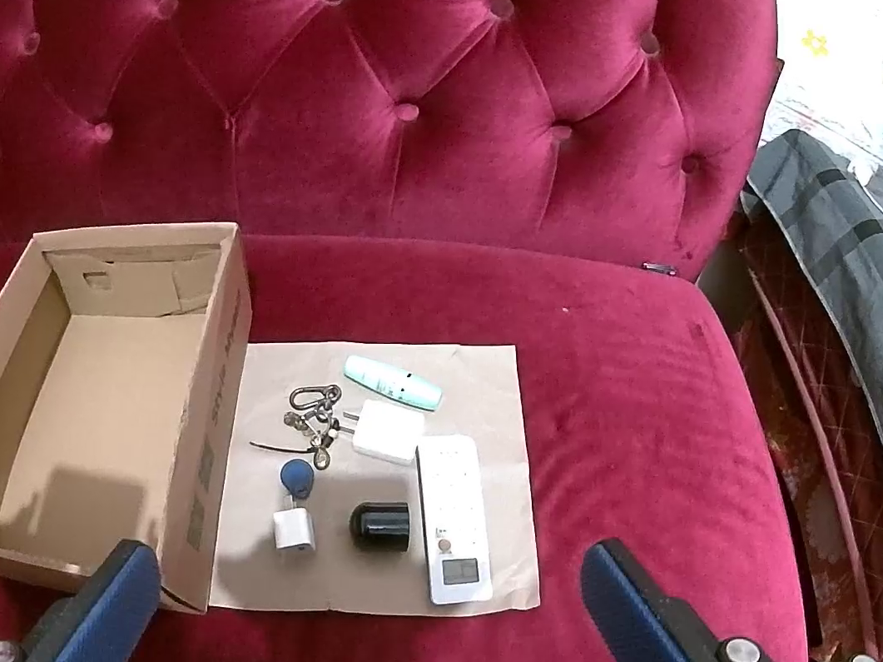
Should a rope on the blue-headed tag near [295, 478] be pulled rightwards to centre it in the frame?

Yes

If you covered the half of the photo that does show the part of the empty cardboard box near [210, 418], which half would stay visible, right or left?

Right

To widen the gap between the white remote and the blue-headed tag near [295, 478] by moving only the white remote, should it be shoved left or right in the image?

Right

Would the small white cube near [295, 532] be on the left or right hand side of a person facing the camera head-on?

Right

